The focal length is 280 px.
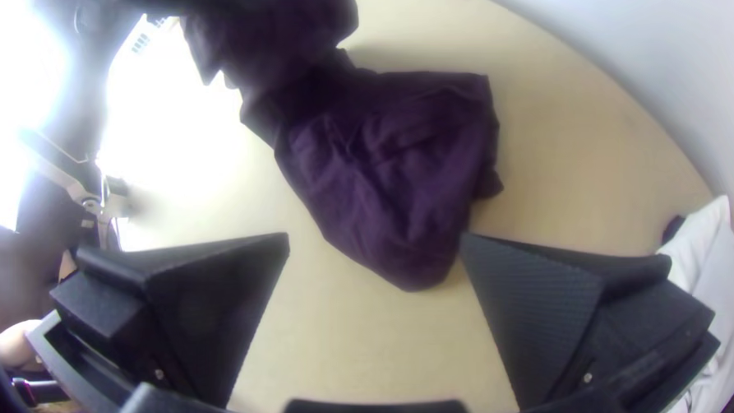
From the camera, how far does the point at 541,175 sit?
0.270m

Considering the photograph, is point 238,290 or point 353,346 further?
point 353,346

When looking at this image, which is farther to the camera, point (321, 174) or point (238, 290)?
point (321, 174)

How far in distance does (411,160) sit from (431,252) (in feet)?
0.286

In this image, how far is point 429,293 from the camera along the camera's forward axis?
28.9 centimetres

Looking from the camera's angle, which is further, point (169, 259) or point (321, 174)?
point (321, 174)

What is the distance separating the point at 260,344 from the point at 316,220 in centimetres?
19.7

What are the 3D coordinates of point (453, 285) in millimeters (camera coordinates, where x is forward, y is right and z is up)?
(284, 90, -85)

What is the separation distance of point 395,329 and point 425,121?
0.730ft

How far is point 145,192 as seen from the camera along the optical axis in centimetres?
41.6

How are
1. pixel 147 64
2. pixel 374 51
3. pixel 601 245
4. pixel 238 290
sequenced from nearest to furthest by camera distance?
pixel 238 290 < pixel 601 245 < pixel 374 51 < pixel 147 64

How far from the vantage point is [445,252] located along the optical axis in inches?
10.04

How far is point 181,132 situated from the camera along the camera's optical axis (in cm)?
40.3

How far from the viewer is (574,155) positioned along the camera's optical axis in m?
0.261

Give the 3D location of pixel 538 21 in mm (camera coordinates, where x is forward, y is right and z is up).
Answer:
(316, 276, 285)

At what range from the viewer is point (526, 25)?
11.17 inches

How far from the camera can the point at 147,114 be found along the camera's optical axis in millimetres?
444

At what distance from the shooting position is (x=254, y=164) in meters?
0.355

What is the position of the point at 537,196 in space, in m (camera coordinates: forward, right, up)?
(0.269, 0.187, 0.006)

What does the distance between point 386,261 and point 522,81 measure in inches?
10.42

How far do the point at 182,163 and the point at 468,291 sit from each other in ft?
1.503

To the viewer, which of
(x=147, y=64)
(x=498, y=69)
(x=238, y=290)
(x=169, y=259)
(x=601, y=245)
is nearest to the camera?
(x=169, y=259)

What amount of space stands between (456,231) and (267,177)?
0.783 ft
